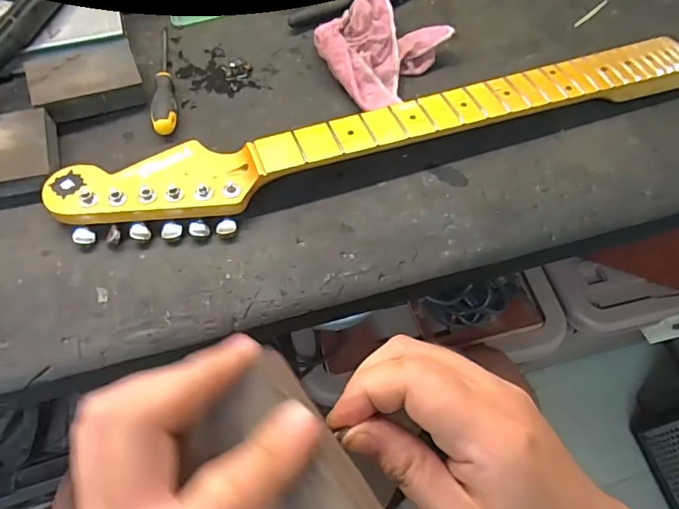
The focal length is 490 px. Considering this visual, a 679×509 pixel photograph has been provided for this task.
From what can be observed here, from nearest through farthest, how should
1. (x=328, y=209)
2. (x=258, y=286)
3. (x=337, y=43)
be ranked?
1. (x=258, y=286)
2. (x=328, y=209)
3. (x=337, y=43)

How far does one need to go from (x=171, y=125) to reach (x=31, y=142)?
121 mm

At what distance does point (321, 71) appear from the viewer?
0.541 meters

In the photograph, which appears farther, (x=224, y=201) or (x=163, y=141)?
(x=163, y=141)

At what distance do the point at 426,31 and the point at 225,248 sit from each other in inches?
12.71

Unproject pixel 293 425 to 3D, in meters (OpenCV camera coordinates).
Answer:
(-0.019, 0.069, 0.199)

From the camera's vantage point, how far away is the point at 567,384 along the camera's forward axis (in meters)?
1.121

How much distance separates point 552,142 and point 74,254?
45.4 centimetres

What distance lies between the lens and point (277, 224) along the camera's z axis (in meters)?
0.437

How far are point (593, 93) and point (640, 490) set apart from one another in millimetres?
960

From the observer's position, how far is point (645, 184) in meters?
0.472

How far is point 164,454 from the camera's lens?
7.45 inches

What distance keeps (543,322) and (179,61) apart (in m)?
0.637

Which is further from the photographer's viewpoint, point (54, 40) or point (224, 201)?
point (54, 40)

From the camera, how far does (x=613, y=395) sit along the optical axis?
3.584ft

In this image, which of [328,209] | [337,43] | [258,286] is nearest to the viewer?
[258,286]

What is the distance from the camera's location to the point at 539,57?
55.0 centimetres

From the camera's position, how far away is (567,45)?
22.16 inches

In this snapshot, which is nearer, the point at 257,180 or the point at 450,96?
the point at 257,180

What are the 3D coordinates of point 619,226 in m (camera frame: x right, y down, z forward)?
(0.255, -0.026, 0.453)

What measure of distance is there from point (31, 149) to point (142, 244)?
0.136m

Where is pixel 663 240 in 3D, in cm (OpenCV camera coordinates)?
(52.9, -2.3, 81.3)

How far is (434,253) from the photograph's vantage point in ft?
1.403
